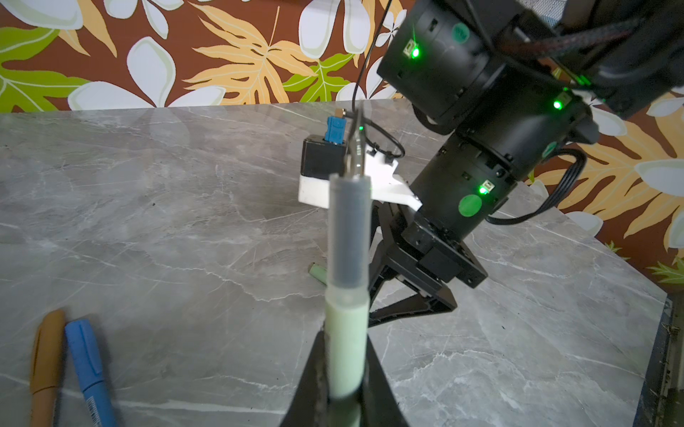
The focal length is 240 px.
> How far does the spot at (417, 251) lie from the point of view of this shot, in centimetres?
The spot at (417, 251) sits about 16.0cm away.
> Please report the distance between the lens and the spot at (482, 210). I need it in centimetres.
Maybe 16.5cm.
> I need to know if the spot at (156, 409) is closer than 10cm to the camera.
nope
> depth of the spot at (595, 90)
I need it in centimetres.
12.3cm or so.
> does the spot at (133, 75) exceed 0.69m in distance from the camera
nope
